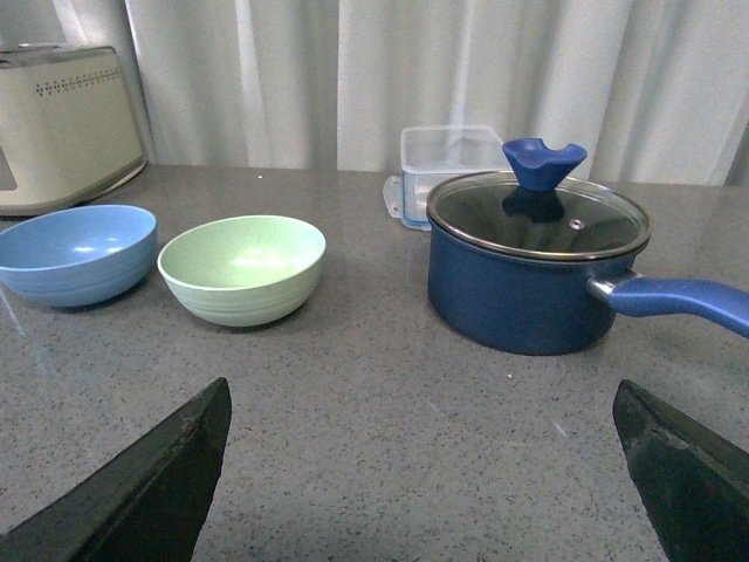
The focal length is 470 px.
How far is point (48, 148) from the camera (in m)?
0.546
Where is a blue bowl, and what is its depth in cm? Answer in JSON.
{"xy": [89, 266], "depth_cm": 35.9}
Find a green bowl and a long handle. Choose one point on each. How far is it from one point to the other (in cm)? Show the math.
Green bowl: pixel (238, 269), depth ≈ 42.8 cm
Long handle: pixel (630, 293), depth ≈ 28.1 cm
Gap across the image ≈ 28.2 cm
Depth gap = 42.8 - 28.1 = 14.7 cm
Straight-line distance = √(gap across the image² + depth gap²) = √(28.2² + 14.7²) = 31.8 cm
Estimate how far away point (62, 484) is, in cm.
25.3
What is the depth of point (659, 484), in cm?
8.6
